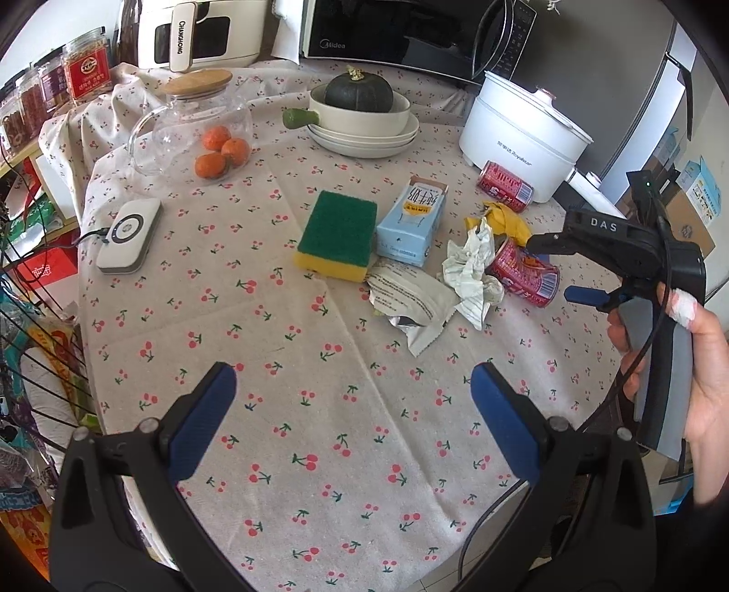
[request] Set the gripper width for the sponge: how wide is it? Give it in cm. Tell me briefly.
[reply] 5.8 centimetres wide.
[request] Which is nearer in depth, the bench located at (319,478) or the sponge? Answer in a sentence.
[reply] The bench is in front.
